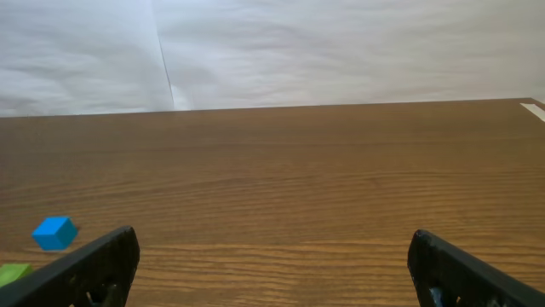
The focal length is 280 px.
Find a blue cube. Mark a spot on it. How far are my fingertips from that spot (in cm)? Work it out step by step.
Where the fingertips would meet: at (272, 242), depth: about 9.9 cm
Blue cube: at (55, 232), depth: about 30.7 cm
Ahead = object depth - fingertip depth = 30.7 - 9.9 = 20.8 cm
Right of the fingertips: about -24.0 cm
Down from the fingertips: about 5.3 cm
Straight-line distance = sqrt(ahead^2 + right^2 + down^2) = sqrt(20.8^2 + (-24.0)^2 + 5.3^2) = 32.2 cm
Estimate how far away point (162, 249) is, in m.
0.31
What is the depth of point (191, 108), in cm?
64.2
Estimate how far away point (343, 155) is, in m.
0.45
